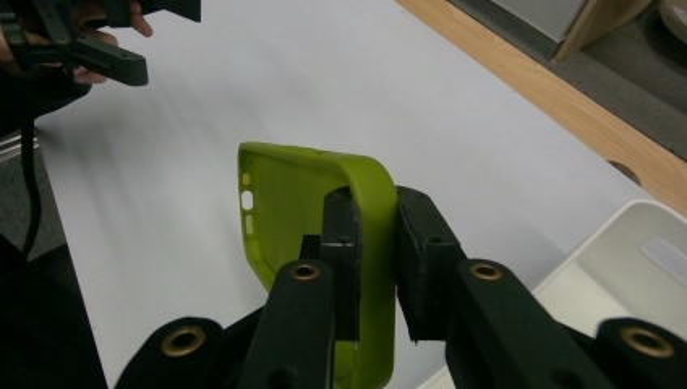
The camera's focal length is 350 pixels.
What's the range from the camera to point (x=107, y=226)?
Approximately 32.8 cm.
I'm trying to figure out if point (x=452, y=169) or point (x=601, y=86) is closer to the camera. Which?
Point (x=452, y=169).
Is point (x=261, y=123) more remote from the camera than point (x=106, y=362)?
Yes.
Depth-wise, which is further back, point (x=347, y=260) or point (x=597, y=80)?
Point (x=597, y=80).
